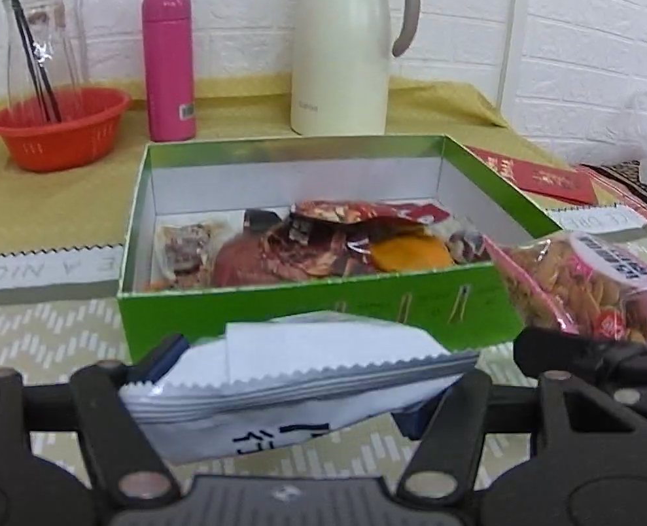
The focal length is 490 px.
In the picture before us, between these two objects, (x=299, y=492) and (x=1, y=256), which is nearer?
(x=299, y=492)

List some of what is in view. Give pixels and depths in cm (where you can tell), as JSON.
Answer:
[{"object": "green box", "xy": [315, 307]}, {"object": "pink bag", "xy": [596, 287], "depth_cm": 15.3}, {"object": "red basket", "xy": [60, 127], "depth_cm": 44.9}, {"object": "cream thermos jug", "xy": [345, 45], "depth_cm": 55.6}, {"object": "glass carafe", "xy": [40, 45]}, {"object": "pink bottle", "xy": [168, 65], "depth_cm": 53.9}]

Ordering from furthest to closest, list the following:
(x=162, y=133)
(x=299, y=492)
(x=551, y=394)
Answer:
(x=162, y=133) > (x=551, y=394) > (x=299, y=492)

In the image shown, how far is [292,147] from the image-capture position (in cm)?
41.6

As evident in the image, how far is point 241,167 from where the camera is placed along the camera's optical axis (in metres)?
0.414

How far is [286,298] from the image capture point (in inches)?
9.47

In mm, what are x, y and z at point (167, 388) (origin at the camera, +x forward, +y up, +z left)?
(99, -27, 33)

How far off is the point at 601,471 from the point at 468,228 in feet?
1.000

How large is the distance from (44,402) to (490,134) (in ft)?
2.374

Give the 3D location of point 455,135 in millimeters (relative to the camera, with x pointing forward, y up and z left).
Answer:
(677, 182, -194)

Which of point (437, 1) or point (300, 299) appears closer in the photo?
point (300, 299)

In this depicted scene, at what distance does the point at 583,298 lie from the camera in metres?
0.153

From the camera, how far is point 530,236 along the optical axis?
13.30 inches

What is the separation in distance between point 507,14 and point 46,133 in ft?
2.347

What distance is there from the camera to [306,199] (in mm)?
447

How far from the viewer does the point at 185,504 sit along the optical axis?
0.186ft

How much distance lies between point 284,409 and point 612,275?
0.407 ft

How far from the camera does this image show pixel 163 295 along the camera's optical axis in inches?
8.75
